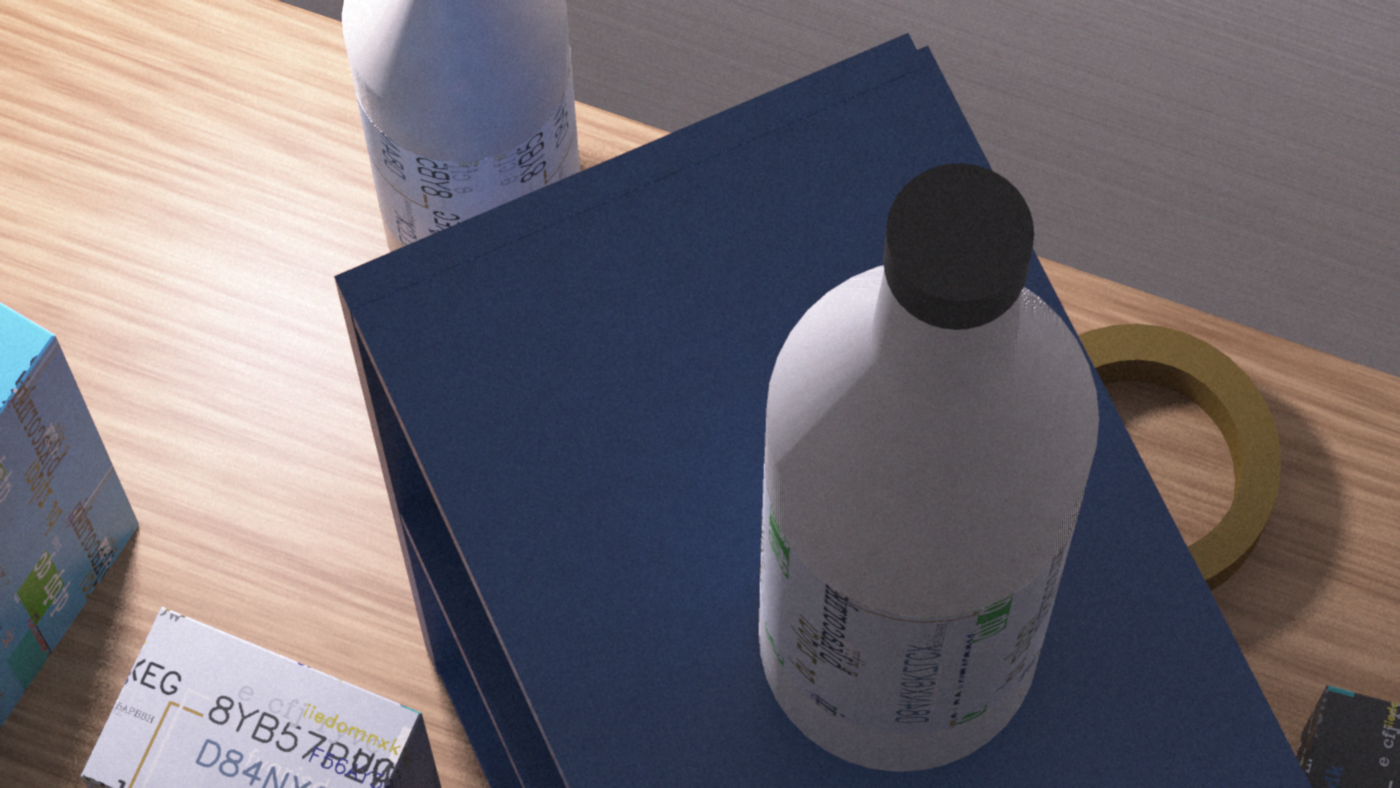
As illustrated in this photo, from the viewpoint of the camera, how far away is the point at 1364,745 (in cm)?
144.8

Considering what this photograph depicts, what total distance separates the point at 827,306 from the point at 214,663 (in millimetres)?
472

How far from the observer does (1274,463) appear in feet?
5.005

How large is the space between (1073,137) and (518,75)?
2.095ft

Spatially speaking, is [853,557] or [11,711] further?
[11,711]

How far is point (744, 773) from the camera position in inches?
43.95

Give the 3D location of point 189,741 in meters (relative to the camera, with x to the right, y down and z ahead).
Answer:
(-0.166, 0.113, 1.358)

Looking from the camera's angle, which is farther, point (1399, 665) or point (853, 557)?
point (1399, 665)

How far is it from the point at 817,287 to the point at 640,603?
0.340 feet

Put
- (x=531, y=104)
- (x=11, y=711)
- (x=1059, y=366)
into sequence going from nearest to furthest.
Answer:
1. (x=1059, y=366)
2. (x=531, y=104)
3. (x=11, y=711)

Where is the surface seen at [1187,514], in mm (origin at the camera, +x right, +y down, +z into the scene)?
(181, 45, 1544)

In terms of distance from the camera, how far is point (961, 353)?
0.870m

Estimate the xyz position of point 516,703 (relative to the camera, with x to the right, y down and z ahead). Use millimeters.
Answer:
(-58, 98, 1317)

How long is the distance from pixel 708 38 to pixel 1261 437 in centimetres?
57.2

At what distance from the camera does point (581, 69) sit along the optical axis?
6.969 feet

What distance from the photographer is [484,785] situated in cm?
151.2

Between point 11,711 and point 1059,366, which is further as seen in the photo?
point 11,711

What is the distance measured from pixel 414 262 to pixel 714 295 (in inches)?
3.32

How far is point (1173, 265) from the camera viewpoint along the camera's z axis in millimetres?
2085

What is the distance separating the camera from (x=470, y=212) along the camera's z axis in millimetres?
1474

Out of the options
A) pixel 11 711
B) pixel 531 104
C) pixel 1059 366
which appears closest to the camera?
pixel 1059 366

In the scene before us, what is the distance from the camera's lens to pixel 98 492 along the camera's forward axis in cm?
147.8

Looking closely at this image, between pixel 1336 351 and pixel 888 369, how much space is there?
125.0 cm
